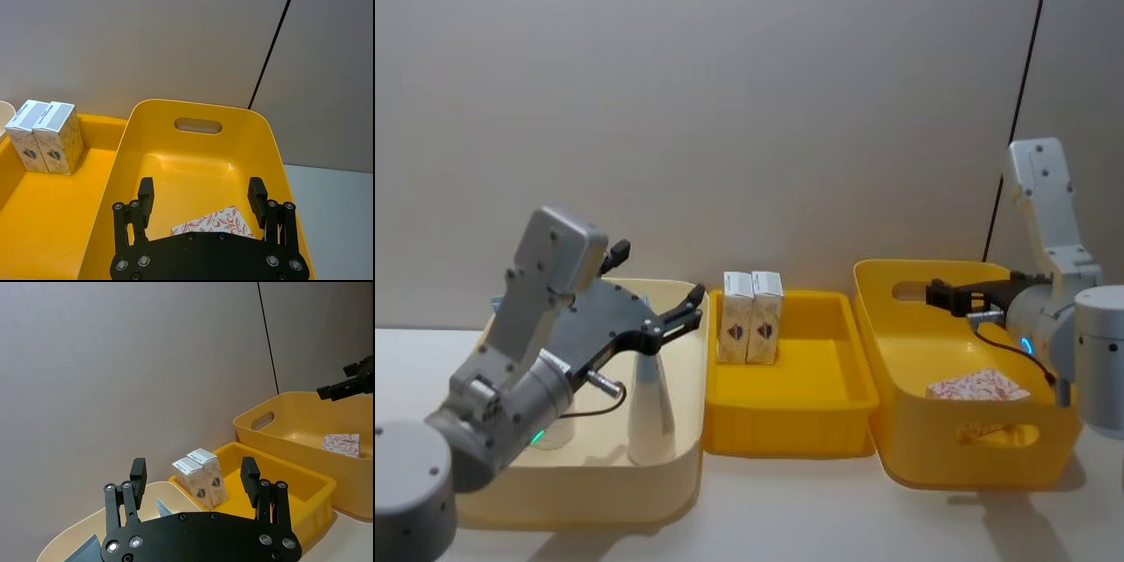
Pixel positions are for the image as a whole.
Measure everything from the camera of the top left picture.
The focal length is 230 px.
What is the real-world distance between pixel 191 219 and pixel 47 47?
1.038 ft

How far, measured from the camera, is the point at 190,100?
1.158 ft

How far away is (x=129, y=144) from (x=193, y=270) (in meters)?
0.237

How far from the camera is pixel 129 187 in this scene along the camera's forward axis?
0.335m

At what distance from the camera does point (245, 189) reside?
1.265 feet

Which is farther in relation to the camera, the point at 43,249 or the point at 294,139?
the point at 294,139

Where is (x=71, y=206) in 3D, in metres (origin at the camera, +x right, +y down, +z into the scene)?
(-0.173, 0.099, 0.338)

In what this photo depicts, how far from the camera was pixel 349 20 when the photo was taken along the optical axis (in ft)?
0.856

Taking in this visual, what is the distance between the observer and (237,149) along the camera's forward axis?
407 mm

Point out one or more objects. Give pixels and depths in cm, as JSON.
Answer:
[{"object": "packet", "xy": [216, 221], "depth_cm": 30.9}]

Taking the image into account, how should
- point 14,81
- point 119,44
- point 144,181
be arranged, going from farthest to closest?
point 14,81 > point 119,44 > point 144,181

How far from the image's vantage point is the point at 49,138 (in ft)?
1.010

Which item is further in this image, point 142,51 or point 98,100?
point 98,100

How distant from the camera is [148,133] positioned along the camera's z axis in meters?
0.388

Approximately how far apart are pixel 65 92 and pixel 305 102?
0.370m

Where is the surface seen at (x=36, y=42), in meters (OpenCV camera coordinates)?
(-0.198, -0.128, 0.298)

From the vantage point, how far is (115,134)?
0.386m

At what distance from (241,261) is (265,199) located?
5.4 centimetres
